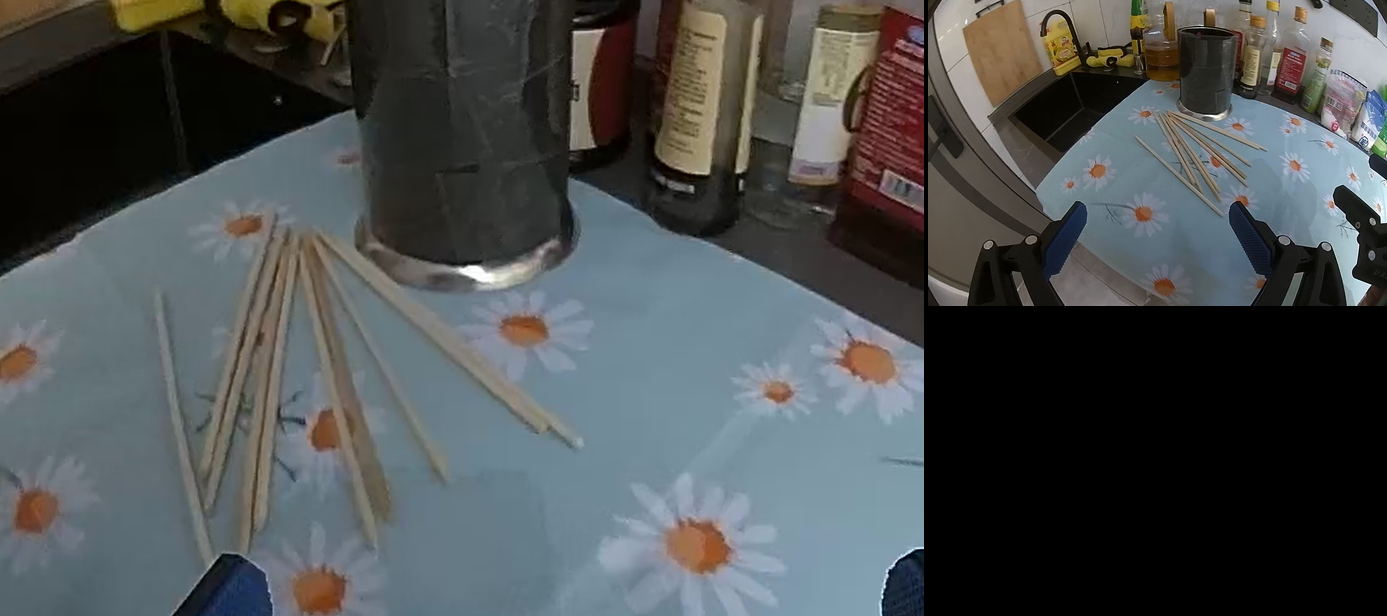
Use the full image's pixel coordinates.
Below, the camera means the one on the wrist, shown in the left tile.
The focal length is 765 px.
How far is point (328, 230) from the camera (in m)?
0.408
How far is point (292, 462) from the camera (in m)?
0.284
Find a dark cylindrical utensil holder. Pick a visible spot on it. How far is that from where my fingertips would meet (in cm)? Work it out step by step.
Where the fingertips would meet: at (573, 558), depth ≈ 12.9 cm
Dark cylindrical utensil holder: at (462, 94), depth ≈ 30.8 cm
Forward = object depth − fingertip depth = 30.8 − 12.9 = 17.9 cm
Right of the fingertips ≈ -4.5 cm
Down from the fingertips ≈ -14.3 cm
Straight-line distance = √(forward² + right² + down²) = √(17.9² + (-4.5)² + (-14.3)²) = 23.3 cm
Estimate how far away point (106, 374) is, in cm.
31.3
